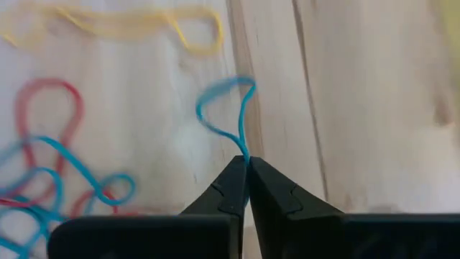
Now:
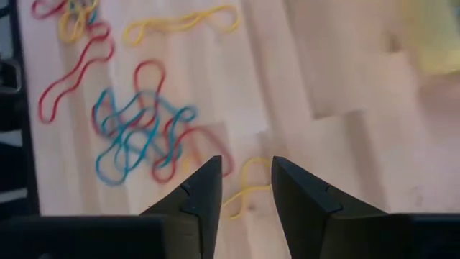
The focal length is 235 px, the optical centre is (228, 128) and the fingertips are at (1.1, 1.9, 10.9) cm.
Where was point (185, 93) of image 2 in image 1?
[118, 150]
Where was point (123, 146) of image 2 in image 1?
out of view
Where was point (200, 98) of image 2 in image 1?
[145, 160]
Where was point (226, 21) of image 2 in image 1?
[202, 40]
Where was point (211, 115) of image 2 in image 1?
[163, 193]
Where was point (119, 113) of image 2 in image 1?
out of view
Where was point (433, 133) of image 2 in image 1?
out of view
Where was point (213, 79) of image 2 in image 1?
[168, 131]
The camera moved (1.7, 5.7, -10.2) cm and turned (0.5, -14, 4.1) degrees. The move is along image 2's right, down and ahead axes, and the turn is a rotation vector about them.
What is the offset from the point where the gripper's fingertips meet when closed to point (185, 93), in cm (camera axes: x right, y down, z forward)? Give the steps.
Match in image 1: (118, 150)
Lens distortion: small
Corrected for the turn = (118, 150) rotated by (-0.5, 14, -4.1) degrees = (184, 156)
Disparity in y = 156 - 93 = 63 px
Pixels from centre = 156 - 128 = 28 px
Depth = (focal length · move down - pixels from centre · move ahead) / disparity = (235 · 5.7 - 28 · (-10.2)) / 63 = (1339.5 - (-285.6)) / 63 = 1625.1 / 63 = 25.8 cm
Right of the camera = (x - centre x) · depth / focal length = (185 - 228) · 25.8 / 235 = -4.7 cm
Down from the camera = (y - centre y) · depth / focal length = (93 - 128) · 25.8 / 235 = -3.8 cm
From the fingertips = (right, down, depth) - fingertips = (-4.7, -3.8, 25.8) - (1.1, 1.9, 10.9) = (-5.8, -5.7, 14.9) cm
If I closed now, would that point be between the fingertips? no
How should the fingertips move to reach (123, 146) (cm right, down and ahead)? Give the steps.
Match in image 1: out of view, so can't triangulate
Depth ≈ 28.0 cm
Right of the camera = (x - centre x) · depth / focal length = (123 - 228) · 28.0 / 235 = -12.5 cm
Down from the camera = (y - centre y) · depth / focal length = (146 - 128) · 28.0 / 235 = 2.1 cm
From the fingertips = (right, down, depth) - fingertips = (-12.5, 2.1, 28.0) - (1.1, 1.9, 10.9) = (-13.6, 0.2, 17.1) cm
If I closed now, would that point be between the fingertips? no
